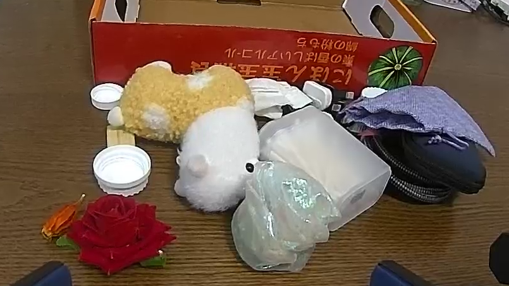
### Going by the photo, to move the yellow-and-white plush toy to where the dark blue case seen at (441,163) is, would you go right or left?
right

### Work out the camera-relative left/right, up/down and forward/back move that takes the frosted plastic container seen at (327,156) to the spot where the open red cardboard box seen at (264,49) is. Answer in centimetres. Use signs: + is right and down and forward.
[-3.7, -9.4, 8.3]

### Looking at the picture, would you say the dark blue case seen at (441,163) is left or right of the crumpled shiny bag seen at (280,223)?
right

